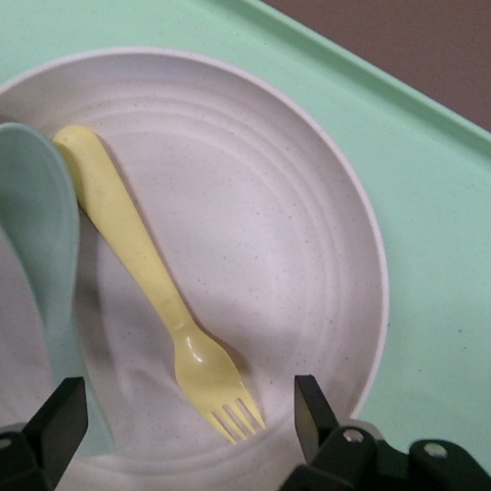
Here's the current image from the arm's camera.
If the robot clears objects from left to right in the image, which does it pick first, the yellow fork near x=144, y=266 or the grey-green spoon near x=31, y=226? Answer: the grey-green spoon
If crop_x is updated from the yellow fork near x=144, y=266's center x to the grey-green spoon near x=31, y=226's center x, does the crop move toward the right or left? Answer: left
